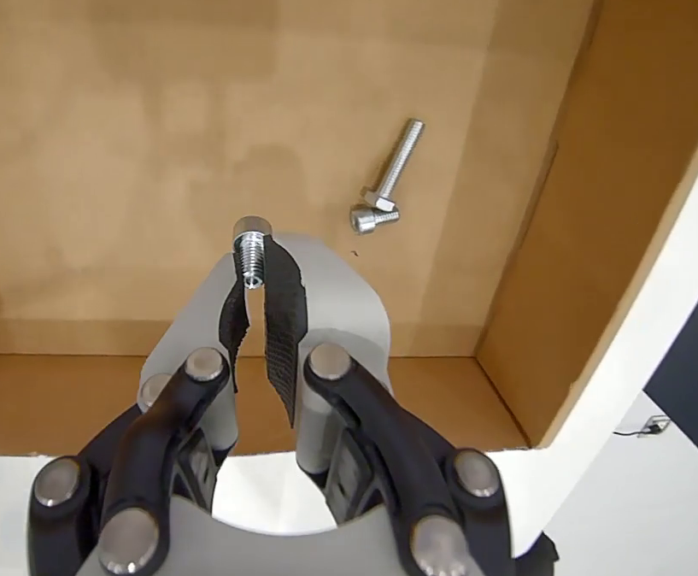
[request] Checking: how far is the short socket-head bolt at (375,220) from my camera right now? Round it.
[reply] ~19 cm
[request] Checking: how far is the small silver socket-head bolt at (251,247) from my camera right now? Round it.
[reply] ~12 cm
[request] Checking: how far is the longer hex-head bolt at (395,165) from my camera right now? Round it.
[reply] ~18 cm
